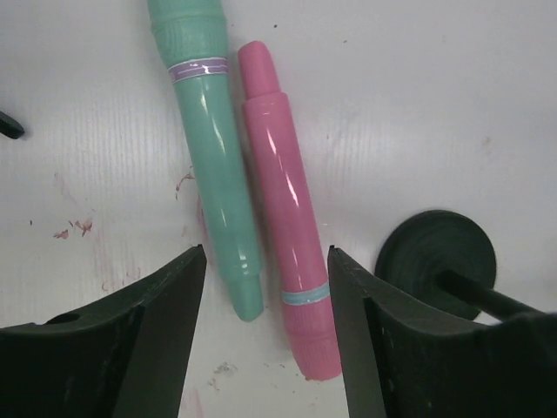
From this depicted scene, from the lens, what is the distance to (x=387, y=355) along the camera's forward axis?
0.222 ft

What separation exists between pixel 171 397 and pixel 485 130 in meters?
0.303

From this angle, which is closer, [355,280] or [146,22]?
[355,280]

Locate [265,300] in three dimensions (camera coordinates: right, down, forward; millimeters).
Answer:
(-12, 68, 266)

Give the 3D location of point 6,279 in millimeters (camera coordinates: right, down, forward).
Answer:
(-184, 44, 226)

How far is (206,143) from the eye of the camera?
0.687 ft

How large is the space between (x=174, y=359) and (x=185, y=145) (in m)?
0.165

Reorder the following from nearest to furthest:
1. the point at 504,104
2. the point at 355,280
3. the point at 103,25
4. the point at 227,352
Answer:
the point at 355,280 → the point at 103,25 → the point at 227,352 → the point at 504,104

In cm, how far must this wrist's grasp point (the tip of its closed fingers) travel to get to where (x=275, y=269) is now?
11.7

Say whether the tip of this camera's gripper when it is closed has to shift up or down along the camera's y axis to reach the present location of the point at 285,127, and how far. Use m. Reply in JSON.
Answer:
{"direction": "up", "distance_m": 0.075}

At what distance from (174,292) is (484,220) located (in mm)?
287

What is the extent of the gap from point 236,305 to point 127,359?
0.169 metres

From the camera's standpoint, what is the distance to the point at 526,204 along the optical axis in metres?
0.304

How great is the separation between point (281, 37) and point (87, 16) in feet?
0.416

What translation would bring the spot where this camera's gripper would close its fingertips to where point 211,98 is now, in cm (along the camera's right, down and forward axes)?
(-3.5, -8.8, 5.6)

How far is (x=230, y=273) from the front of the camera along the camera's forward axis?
9.02 inches

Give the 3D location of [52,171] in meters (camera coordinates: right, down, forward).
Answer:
(-0.151, -0.027, 0.223)

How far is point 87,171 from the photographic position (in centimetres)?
22.7

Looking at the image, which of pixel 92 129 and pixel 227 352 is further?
pixel 227 352

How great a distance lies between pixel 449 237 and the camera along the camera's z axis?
0.902 feet

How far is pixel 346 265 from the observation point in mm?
118

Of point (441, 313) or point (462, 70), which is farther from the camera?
point (462, 70)

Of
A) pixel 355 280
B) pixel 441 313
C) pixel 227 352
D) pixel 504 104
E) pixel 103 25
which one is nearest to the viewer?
pixel 441 313

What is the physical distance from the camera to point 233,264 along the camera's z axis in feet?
0.745

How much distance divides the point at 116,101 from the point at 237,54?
3.46 inches

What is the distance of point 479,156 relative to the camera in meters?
0.287

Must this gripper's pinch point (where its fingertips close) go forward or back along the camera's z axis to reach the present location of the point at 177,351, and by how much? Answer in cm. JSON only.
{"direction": "back", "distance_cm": 4.0}
